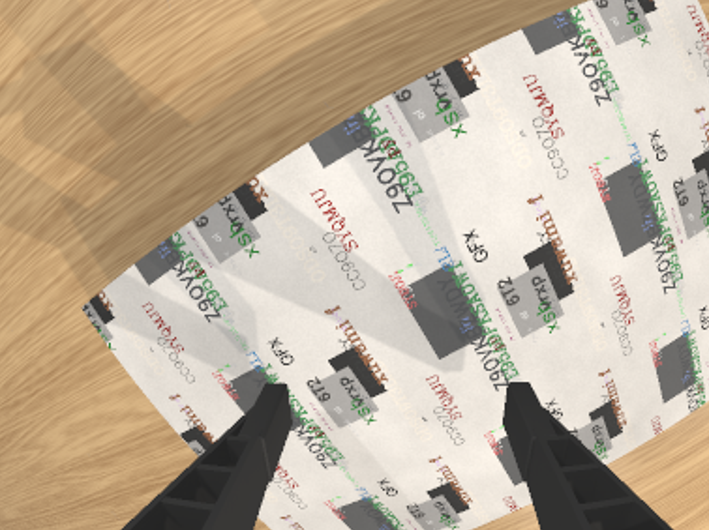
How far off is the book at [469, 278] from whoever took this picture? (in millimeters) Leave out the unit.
129

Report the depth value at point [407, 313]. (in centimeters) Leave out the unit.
13.3

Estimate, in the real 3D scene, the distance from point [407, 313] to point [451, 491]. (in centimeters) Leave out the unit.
7.8

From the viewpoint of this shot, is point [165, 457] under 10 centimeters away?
No.

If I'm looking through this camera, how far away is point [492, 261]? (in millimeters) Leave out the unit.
127

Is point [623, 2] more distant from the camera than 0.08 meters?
Yes.

